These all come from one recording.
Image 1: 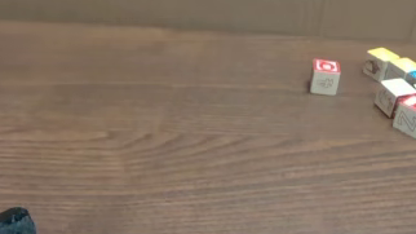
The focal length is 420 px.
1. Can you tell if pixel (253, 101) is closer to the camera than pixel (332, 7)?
yes
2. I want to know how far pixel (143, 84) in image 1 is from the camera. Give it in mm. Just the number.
478
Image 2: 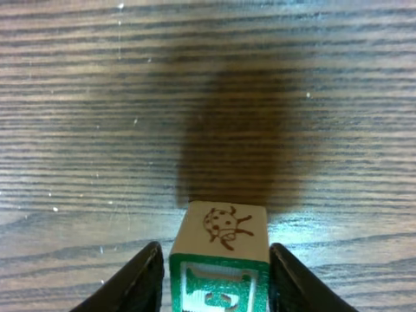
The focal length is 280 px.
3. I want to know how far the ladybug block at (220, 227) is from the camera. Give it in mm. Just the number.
94
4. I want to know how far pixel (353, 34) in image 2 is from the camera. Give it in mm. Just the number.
82
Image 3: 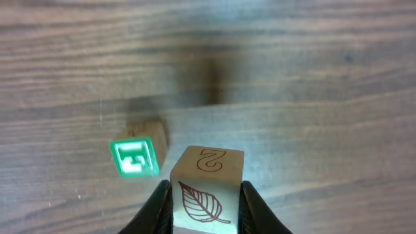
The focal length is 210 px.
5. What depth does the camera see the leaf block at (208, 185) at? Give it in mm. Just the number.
88
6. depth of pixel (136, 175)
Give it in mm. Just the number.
147
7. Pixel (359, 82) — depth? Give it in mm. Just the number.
148
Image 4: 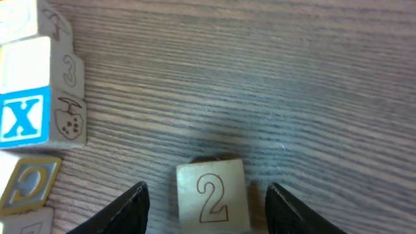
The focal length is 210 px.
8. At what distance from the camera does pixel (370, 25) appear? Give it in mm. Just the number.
131
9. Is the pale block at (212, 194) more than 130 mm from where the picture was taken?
no
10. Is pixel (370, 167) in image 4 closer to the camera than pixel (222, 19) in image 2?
no
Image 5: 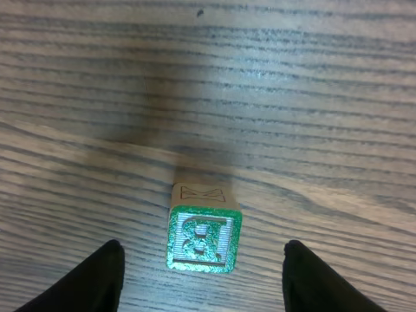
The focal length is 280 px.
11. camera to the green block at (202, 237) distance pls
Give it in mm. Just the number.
116
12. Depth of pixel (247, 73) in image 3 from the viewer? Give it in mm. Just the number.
149
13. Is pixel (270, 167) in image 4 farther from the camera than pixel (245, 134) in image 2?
yes
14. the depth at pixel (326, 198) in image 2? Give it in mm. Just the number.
102
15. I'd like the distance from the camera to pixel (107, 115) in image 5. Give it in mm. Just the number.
132
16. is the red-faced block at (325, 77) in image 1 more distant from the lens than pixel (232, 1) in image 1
no
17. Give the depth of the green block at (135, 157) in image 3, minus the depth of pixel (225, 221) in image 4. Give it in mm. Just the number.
53
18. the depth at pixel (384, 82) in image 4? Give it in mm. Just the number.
123
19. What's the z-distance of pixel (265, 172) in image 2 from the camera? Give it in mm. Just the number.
102
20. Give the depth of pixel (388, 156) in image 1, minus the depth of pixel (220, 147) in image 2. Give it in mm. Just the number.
285
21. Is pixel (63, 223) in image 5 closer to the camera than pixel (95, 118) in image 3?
yes
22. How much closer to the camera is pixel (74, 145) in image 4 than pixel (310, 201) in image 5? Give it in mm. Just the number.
25
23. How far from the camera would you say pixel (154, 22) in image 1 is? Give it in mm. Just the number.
610
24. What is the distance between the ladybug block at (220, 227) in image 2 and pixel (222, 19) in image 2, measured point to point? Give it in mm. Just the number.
66
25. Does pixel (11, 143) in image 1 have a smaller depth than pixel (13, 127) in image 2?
no
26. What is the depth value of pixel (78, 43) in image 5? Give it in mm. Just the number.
124
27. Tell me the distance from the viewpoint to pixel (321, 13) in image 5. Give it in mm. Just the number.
130
